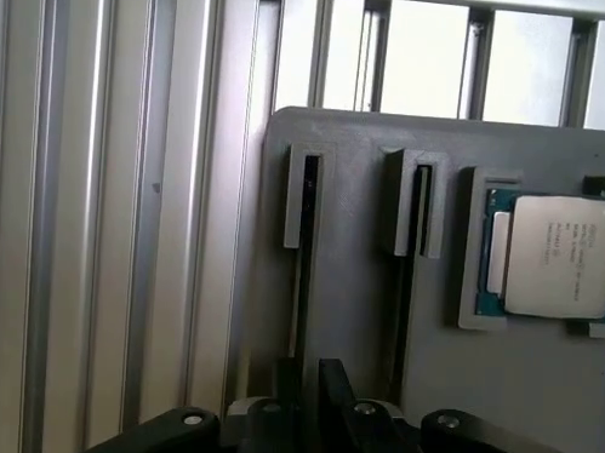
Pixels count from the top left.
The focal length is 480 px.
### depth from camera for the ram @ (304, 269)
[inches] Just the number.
7.0

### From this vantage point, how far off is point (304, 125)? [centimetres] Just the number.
17.8

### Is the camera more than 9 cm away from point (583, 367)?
Yes

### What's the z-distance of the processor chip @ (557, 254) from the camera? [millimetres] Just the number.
171

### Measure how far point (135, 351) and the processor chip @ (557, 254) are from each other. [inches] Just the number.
6.3

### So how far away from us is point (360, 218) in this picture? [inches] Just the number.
7.1

